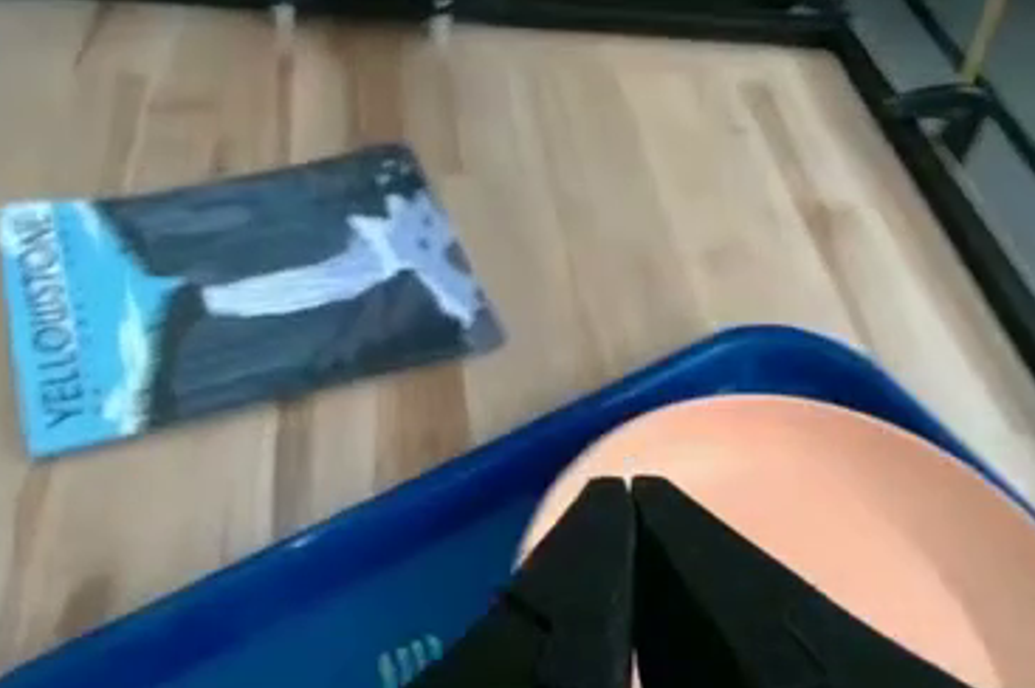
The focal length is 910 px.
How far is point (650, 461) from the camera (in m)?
0.399
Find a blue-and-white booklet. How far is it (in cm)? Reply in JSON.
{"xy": [229, 294], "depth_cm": 45.1}
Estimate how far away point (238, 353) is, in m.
0.428
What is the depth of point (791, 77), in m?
0.690
